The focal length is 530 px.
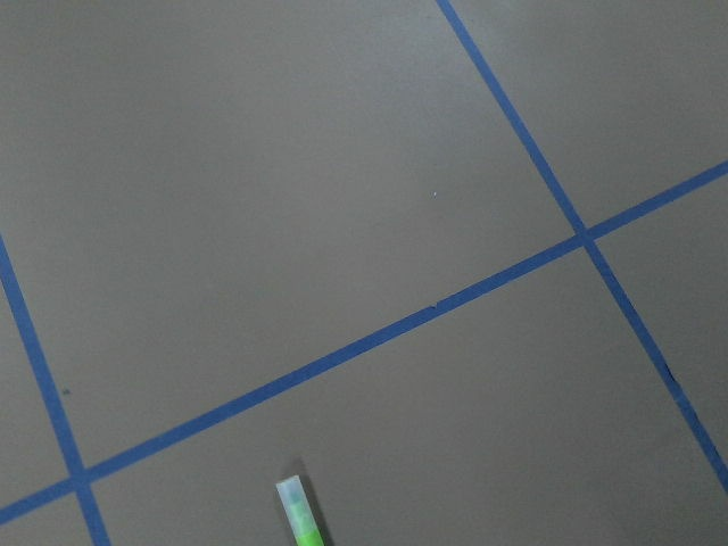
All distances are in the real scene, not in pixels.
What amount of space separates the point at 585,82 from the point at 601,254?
152 mm

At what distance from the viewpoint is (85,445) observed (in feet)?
1.179

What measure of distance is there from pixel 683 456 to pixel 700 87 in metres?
0.310

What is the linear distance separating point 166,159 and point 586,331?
1.141 ft

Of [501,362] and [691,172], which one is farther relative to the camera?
[691,172]

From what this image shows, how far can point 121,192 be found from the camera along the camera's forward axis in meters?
0.402

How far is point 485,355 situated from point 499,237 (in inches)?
3.68

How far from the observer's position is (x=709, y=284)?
0.415m

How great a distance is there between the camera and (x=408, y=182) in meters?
0.418

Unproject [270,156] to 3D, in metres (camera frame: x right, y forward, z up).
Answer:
(-0.074, 0.416, 0.094)

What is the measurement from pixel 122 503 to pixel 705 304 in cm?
45.1

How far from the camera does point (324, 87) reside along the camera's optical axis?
0.433 m

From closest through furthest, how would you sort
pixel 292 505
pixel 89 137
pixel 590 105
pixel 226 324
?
1. pixel 292 505
2. pixel 226 324
3. pixel 89 137
4. pixel 590 105

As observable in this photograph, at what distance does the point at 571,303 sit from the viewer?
1.326 ft

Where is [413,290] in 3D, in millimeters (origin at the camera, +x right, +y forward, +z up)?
(37, 399, -12)

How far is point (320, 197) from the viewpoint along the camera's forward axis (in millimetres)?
411

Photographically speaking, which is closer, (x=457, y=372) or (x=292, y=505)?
(x=292, y=505)

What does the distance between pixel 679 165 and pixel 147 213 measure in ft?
1.410

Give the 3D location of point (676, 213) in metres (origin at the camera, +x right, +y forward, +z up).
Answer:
(0.253, 0.427, 0.050)

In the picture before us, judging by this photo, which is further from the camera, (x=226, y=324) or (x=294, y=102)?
(x=294, y=102)

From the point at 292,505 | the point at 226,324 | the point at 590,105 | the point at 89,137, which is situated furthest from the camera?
the point at 590,105

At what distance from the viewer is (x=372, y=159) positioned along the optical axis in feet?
1.381

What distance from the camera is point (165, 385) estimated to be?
0.372 m
